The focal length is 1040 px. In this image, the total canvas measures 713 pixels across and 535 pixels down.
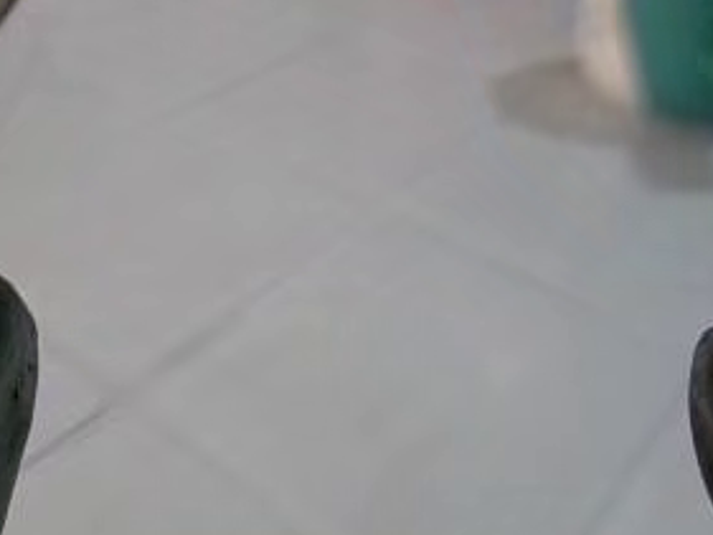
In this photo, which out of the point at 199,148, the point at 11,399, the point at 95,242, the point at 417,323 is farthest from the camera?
the point at 199,148

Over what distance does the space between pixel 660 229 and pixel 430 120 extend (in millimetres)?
98

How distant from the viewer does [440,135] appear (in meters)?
0.36

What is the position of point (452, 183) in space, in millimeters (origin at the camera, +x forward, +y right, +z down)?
(330, 30, -27)

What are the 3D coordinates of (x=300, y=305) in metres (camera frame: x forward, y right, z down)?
(0.273, -0.015, 0.010)

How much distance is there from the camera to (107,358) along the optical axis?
25.4cm

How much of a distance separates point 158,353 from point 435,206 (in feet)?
0.34

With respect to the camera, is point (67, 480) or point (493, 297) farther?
point (493, 297)

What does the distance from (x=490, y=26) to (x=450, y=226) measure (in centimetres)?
16.8

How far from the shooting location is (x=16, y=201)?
1.075 feet

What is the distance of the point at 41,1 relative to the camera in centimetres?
49.8

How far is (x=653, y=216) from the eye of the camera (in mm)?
311

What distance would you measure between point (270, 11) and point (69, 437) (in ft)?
0.95

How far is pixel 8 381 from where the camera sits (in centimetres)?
9.3

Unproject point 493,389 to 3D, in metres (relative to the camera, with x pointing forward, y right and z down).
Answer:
(0.244, 0.032, 0.028)

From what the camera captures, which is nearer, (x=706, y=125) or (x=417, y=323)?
(x=417, y=323)

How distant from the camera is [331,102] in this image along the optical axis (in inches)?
15.13

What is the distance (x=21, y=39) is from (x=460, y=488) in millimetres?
327

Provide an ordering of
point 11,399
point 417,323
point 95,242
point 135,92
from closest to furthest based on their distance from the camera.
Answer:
point 11,399, point 417,323, point 95,242, point 135,92

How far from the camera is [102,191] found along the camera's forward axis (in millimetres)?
331

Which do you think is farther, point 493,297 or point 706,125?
point 706,125

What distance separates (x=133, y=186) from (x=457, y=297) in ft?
0.39

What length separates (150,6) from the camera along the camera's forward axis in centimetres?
48.6
